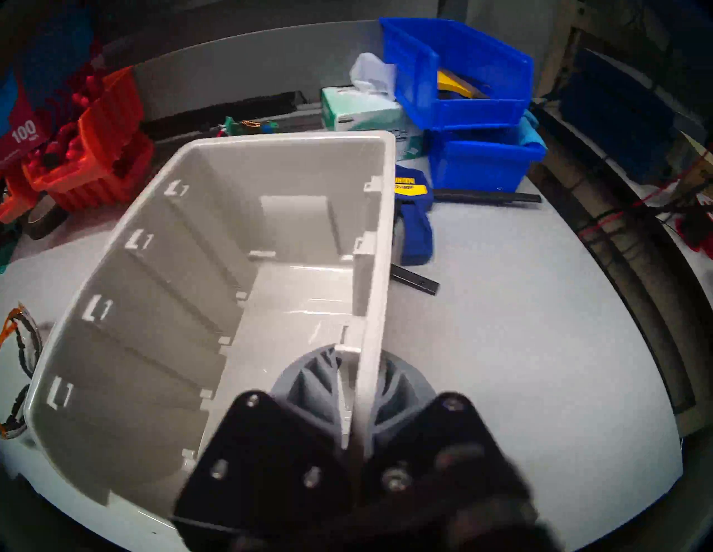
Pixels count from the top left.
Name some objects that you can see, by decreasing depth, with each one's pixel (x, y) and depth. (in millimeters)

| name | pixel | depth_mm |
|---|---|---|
| tissue box | [347, 108] | 308 |
| yellow tool | [447, 80] | 290 |
| blue plastic bin | [492, 160] | 263 |
| blue plastic bin | [418, 47] | 216 |

